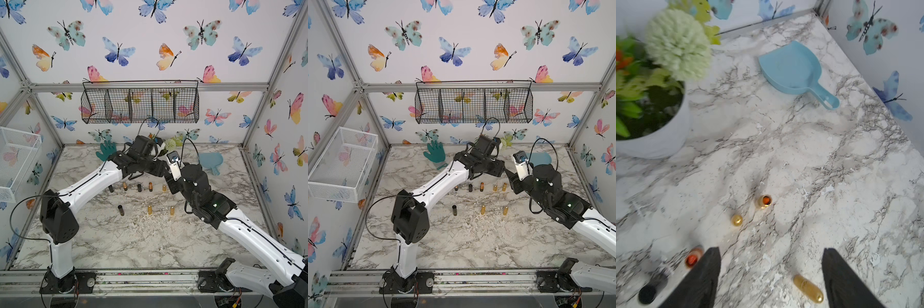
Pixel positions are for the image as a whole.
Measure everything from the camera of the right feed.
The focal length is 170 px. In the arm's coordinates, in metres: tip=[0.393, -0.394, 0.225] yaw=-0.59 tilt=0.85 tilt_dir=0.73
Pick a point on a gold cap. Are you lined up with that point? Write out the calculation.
Gold cap: pixel (736, 220)
Going straight down, the gripper lands at: (735, 234)
Error right in the picture ≈ -0.002 m
Error up in the picture ≈ 0.021 m
Picture right, in the arm's axes = (cos(yaw), sin(yaw)) = (cos(-0.59), sin(-0.59)) = (0.831, -0.556)
Picture up, in the arm's axes = (-sin(yaw), cos(yaw)) = (0.556, 0.831)
Move = error right * picture right + error up * picture up = -0.002 * (0.831, -0.556) + 0.021 * (0.556, 0.831) = (0.010, 0.019) m
New position = tip + move = (0.393, -0.394) + (0.010, 0.019) = (0.403, -0.375) m
Length of the move = sqrt(0.010^2 + 0.019^2) = 0.021 m
Lined up (within 0.02 m)? 0.021 >= 0.02, so no
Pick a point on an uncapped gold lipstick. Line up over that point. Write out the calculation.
Uncapped gold lipstick: pixel (764, 201)
Going straight down, the gripper lands at: (735, 234)
Error right in the picture ≈ 0.040 m
Error up in the picture ≈ 0.046 m
Picture right, in the arm's axes = (cos(yaw), sin(yaw)) = (cos(-0.59), sin(-0.59)) = (0.831, -0.556)
Picture up, in the arm's axes = (-sin(yaw), cos(yaw)) = (0.556, 0.831)
Move = error right * picture right + error up * picture up = 0.040 * (0.831, -0.556) + 0.046 * (0.556, 0.831) = (0.059, 0.016) m
New position = tip + move = (0.393, -0.394) + (0.059, 0.016) = (0.452, -0.378) m
Length of the move = sqrt(0.059^2 + 0.016^2) = 0.061 m
Already lined up (within 0.02 m)? 0.061 >= 0.02, so no
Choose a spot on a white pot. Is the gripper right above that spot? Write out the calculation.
White pot: pixel (659, 141)
Going straight down, the gripper lands at: (735, 234)
Error right in the picture ≈ -0.106 m
Error up in the picture ≈ 0.103 m
Picture right, in the arm's axes = (cos(yaw), sin(yaw)) = (cos(-0.59), sin(-0.59)) = (0.831, -0.556)
Picture up, in the arm's axes = (-sin(yaw), cos(yaw)) = (0.556, 0.831)
Move = error right * picture right + error up * picture up = -0.106 * (0.831, -0.556) + 0.103 * (0.556, 0.831) = (-0.031, 0.145) m
New position = tip + move = (0.393, -0.394) + (-0.031, 0.145) = (0.362, -0.249) m
Length of the move = sqrt((-0.031)^2 + 0.145^2) = 0.148 m
Lined up (within 0.02 m)? 0.148 >= 0.02, so no
